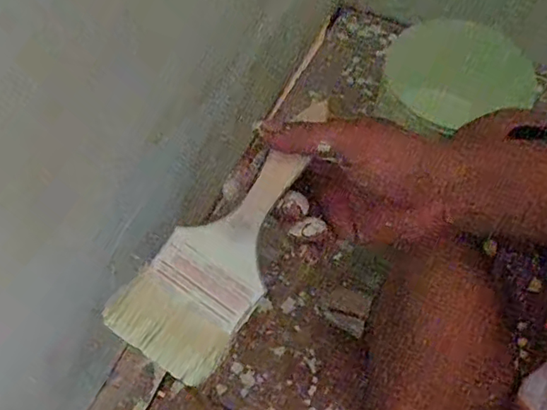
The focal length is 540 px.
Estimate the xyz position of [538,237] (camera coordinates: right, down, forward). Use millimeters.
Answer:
(185, 23, 375)

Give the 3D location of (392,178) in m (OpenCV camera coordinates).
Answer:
(0.089, -0.020, 0.400)

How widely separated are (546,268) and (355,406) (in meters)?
0.257

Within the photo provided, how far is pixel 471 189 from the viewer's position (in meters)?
0.381

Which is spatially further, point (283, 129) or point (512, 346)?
point (512, 346)

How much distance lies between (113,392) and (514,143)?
428mm

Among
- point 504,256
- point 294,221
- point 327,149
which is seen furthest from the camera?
point 504,256

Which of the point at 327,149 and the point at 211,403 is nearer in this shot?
the point at 327,149

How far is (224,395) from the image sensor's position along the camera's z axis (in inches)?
21.62

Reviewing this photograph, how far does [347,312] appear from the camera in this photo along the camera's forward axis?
52.1 cm

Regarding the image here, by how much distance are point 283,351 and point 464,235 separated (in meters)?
0.260

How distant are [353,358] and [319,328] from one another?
48 mm

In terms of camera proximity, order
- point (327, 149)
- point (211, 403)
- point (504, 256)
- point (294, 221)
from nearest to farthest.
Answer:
point (327, 149) → point (294, 221) → point (504, 256) → point (211, 403)

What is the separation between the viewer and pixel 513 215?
37.6 cm

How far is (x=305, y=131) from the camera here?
0.314 meters

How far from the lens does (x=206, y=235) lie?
0.331m

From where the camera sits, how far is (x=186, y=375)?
0.329m

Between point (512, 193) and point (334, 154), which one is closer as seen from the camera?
point (334, 154)

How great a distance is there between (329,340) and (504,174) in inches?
11.32

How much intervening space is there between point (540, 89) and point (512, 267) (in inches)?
17.62

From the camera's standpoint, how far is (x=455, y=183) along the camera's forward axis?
38.3 cm

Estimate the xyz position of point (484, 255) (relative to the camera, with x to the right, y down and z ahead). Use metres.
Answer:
(0.156, 0.037, 0.397)

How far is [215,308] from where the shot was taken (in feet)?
1.079
